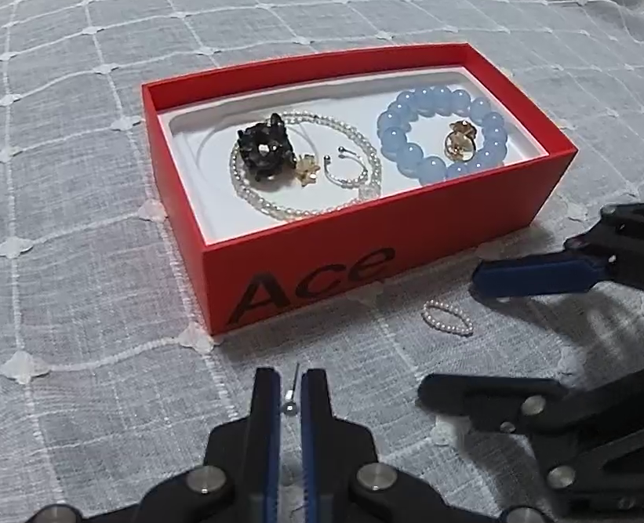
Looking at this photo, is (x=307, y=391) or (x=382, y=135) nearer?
(x=307, y=391)

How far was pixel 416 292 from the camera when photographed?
0.21 metres

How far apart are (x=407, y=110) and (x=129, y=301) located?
152mm

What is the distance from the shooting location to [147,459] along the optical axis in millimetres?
148

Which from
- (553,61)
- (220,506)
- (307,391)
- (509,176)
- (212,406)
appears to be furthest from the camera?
(553,61)

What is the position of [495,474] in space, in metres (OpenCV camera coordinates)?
(0.066, 0.079, 0.161)

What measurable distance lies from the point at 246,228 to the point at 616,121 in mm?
335

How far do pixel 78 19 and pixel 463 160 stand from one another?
1.079 feet

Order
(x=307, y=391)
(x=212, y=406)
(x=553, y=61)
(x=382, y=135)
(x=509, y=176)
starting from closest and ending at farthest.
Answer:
(x=307, y=391) → (x=212, y=406) → (x=509, y=176) → (x=382, y=135) → (x=553, y=61)

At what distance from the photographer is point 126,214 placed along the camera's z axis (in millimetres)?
211

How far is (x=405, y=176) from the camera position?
0.659 ft

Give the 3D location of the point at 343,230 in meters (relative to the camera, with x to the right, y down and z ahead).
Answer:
(0.007, -0.010, 0.164)

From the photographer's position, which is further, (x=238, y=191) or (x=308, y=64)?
(x=308, y=64)

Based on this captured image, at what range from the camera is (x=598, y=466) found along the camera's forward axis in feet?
0.34

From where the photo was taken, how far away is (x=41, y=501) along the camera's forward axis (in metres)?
0.13

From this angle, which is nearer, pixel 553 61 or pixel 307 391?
pixel 307 391

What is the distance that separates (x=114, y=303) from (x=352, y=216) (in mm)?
102

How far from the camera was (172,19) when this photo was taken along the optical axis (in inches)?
13.13

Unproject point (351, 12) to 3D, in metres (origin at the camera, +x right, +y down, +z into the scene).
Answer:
(0.028, -0.214, 0.377)

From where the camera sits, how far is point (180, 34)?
0.32m

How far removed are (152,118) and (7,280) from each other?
0.10 metres

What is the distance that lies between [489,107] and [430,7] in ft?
0.80

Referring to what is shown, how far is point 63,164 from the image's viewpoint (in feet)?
0.74
